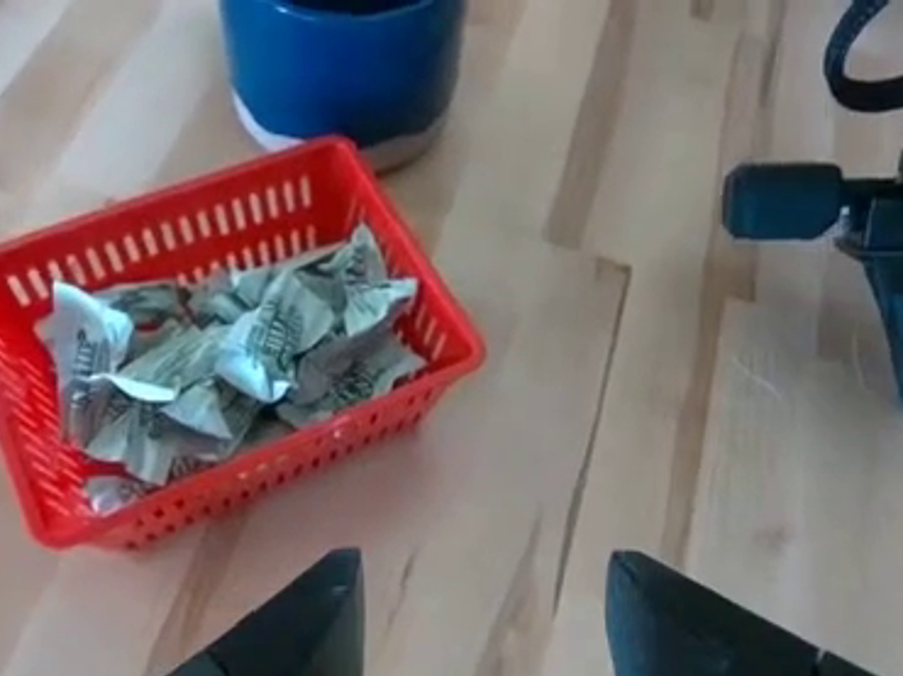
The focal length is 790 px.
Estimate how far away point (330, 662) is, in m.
0.080
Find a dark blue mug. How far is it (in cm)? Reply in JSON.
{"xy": [342, 62], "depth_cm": 30.8}
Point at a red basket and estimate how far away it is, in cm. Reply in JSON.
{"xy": [250, 215], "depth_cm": 30.7}
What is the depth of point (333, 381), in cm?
29.1
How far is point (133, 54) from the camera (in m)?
0.387
